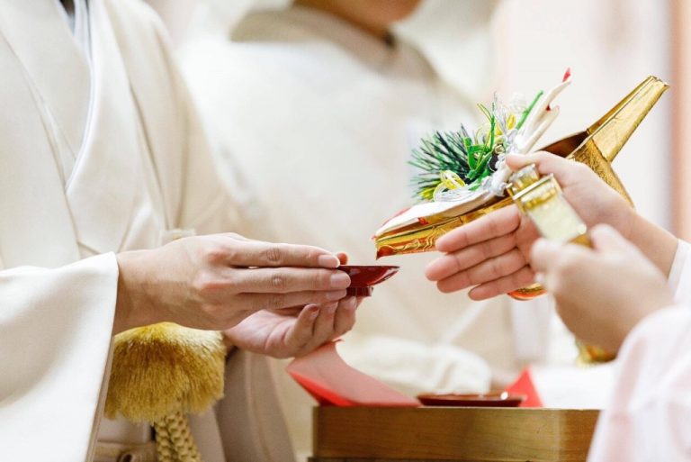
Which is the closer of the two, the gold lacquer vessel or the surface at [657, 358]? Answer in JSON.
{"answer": "surface at [657, 358]"}
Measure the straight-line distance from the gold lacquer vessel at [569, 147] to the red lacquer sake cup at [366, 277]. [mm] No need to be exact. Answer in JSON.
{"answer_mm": 227}
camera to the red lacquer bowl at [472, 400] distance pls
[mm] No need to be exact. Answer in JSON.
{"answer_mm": 1235}
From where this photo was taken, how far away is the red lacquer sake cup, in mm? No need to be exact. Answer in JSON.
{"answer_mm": 1144}
